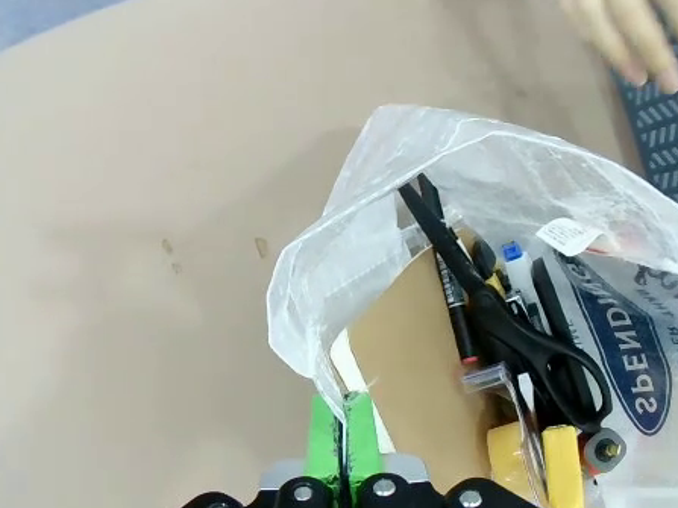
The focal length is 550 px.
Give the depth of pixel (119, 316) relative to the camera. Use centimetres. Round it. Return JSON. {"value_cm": 33}
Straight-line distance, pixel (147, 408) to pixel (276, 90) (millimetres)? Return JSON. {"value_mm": 220}
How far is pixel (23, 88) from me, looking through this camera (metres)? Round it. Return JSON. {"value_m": 0.32}
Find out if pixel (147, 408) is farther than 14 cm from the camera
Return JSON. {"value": true}
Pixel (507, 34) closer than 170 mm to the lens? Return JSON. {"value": false}
